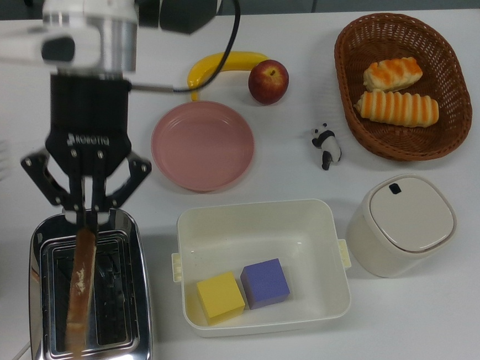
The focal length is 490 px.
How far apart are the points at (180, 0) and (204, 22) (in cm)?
4.4
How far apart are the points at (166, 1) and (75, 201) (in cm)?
22.9
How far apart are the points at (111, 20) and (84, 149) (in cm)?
12.6
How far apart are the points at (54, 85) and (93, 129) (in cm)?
5.5
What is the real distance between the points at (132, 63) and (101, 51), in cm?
3.7
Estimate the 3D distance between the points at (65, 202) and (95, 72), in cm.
13.7
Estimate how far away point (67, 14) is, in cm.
43.2
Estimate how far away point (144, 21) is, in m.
0.542
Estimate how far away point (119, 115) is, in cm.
47.5
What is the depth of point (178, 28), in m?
0.550
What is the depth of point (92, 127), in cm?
46.1
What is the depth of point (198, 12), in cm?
52.7
